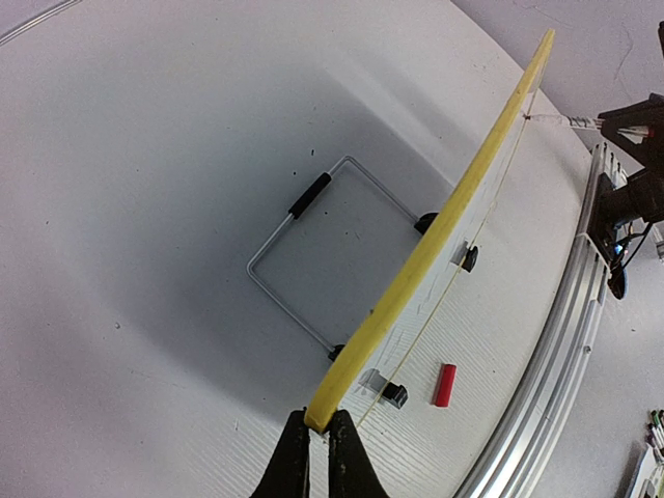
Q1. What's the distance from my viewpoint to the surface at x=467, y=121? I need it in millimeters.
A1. 438 mm

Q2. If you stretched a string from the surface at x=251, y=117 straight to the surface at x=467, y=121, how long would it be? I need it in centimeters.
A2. 29.3 cm

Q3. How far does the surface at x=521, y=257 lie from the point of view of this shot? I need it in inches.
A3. 15.4 in

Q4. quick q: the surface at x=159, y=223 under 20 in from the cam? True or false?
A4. true

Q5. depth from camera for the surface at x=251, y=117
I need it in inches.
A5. 12.9 in

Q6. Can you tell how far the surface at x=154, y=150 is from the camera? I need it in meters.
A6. 0.284 m

